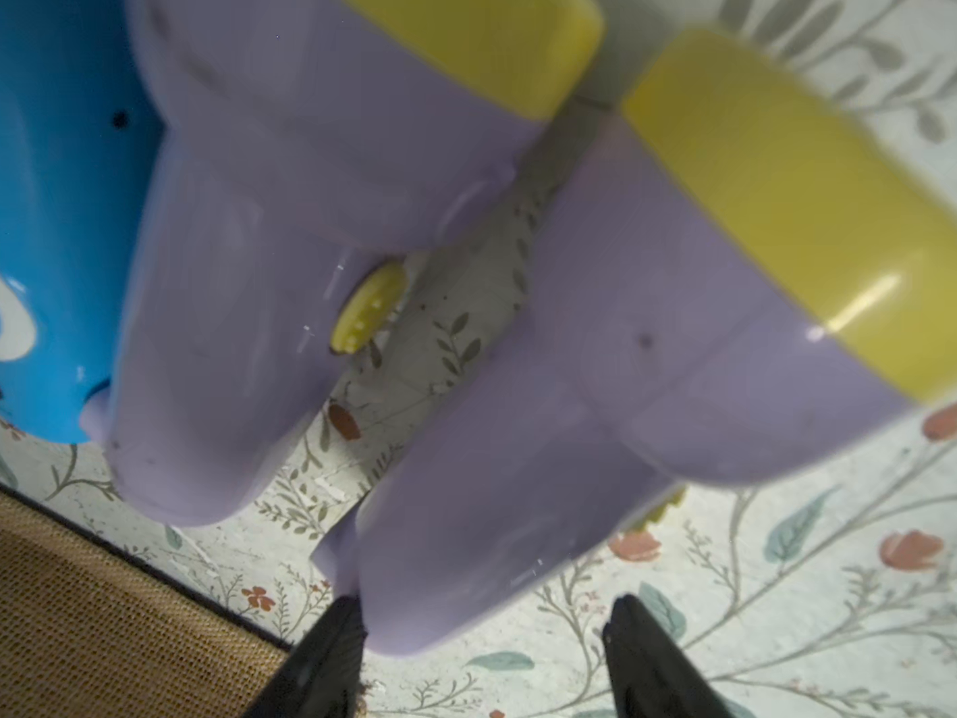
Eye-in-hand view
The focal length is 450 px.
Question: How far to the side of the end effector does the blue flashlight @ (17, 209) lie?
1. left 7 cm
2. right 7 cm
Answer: 1

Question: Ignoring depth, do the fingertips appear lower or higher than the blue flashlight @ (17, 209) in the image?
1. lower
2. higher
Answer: 1

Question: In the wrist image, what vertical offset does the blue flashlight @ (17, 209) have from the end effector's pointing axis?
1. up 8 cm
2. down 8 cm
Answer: 1

